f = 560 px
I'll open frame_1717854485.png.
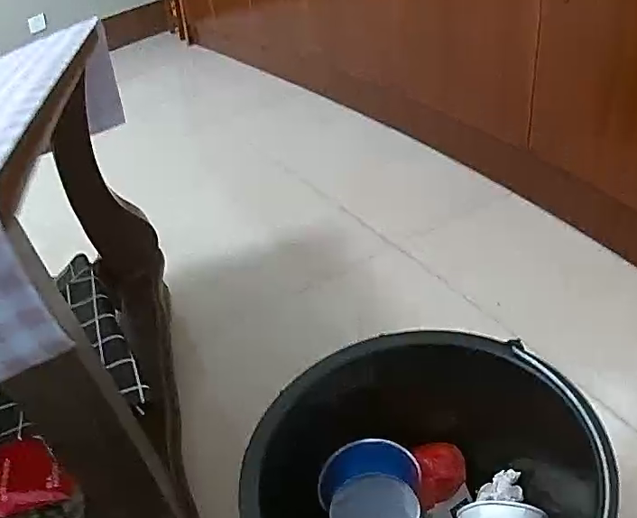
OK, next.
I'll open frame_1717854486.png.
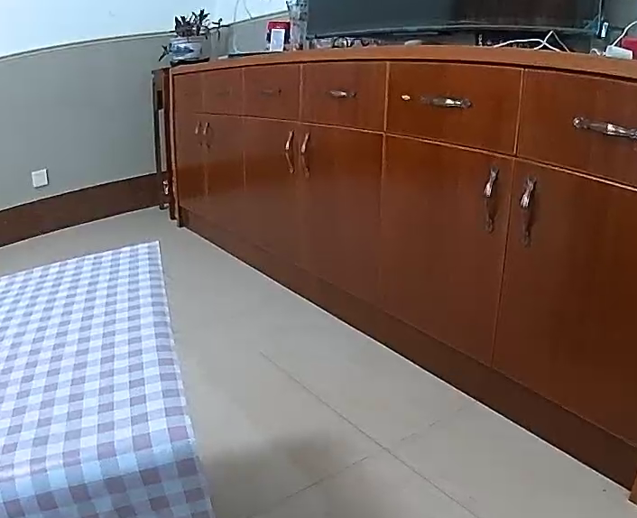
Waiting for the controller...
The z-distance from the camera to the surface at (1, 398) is 0.4 m.
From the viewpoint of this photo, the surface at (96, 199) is 2.8 m away.
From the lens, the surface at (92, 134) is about 2.7 m away.
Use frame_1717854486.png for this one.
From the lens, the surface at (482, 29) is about 1.3 m away.
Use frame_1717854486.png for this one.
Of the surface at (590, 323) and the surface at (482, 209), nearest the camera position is the surface at (590, 323).
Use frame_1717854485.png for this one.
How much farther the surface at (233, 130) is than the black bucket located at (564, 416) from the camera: 1.0 m.
